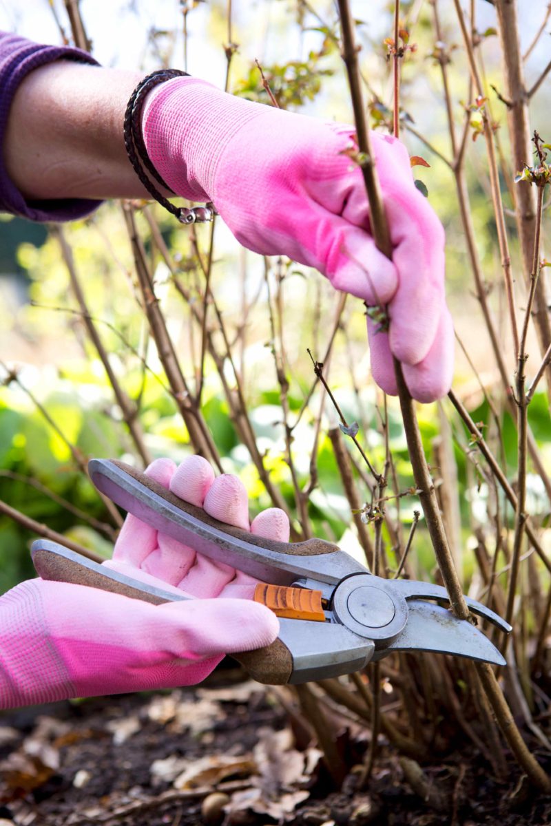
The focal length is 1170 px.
Give an estimate of the overall length of the metal pivot bolt at (370, 608). In centimeters, please. Roughly is fine.
3 cm

At what distance from the camera does the braided leather bracelet at (142, 154) appear? In centimeters, please. Roughly is fine.
56 cm

Before I do anything, I need to know how wide the pruning shears at (289, 588) is. In centimeters, please. Roughly is fine.
6 cm

longest dimension the pruning shears at (289, 588)
In centimeters, please. Roughly is fine.
21 cm

Length of the braided leather bracelet at (142, 154)? In centimeters, please. Roughly is fine.
7 cm

